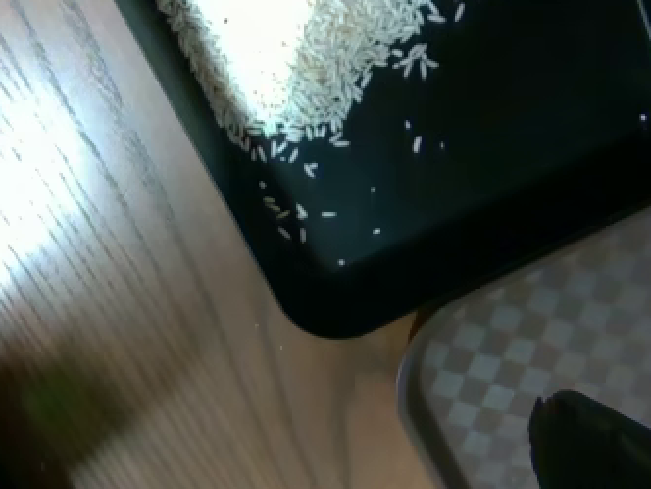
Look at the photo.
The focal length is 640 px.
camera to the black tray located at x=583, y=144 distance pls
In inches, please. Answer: 10.7
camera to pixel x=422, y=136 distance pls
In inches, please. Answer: 10.3
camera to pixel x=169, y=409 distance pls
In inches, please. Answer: 11.4
